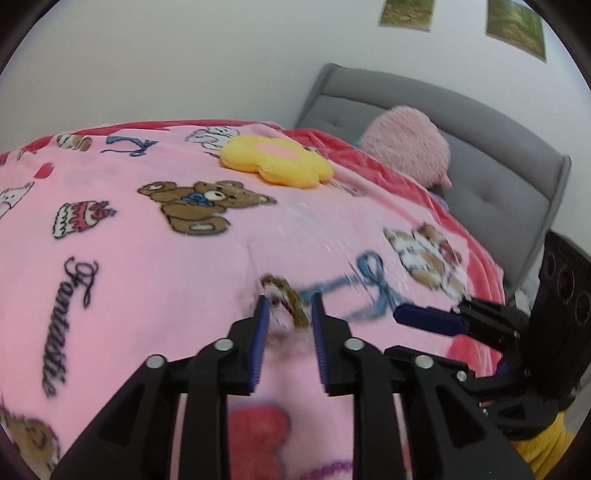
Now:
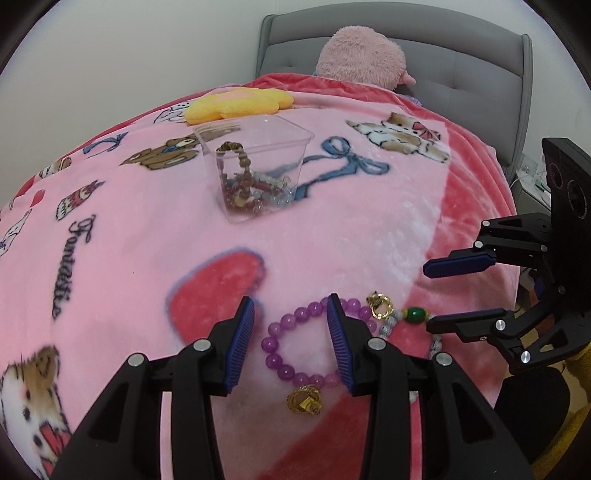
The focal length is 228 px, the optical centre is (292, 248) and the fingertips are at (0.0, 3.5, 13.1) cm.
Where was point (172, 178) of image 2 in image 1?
[195, 257]
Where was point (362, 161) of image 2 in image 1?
[392, 295]
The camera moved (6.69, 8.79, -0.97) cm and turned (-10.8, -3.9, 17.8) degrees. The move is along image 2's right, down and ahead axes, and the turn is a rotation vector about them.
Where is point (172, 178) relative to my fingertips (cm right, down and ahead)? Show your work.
In image 1: (195, 257)
Lens distortion: too large to triangulate
Depth ≈ 26.0 cm
Right of the camera ≈ -15.9 cm
Down from the camera ≈ -9.1 cm
From the fingertips = (right, down, depth) - fingertips = (-15.9, -9.1, 26.0) - (0.0, 3.5, 13.1) = (-15.9, -12.6, 12.9) cm
Between the fingers? no
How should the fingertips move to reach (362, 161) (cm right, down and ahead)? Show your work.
In image 1: (392, 295)
Lens distortion: too large to triangulate
Depth ≈ 30.2 cm
Right of the camera ≈ 10.0 cm
Down from the camera ≈ -12.6 cm
From the fingertips = (right, down, depth) - fingertips = (10.0, -12.6, 30.2) - (0.0, 3.5, 13.1) = (10.0, -16.1, 17.1) cm
Between the fingers? no
